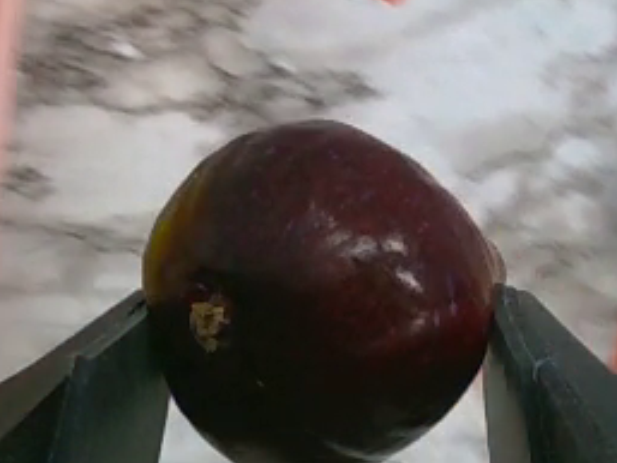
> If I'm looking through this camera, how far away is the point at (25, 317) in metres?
0.284m
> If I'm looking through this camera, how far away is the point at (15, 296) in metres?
0.285m
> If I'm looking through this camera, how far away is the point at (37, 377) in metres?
0.107m
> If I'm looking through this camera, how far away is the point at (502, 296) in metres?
0.139m
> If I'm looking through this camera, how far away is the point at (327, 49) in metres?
0.346m
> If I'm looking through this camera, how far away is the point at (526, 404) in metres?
0.111m
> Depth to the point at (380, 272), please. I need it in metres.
0.122m
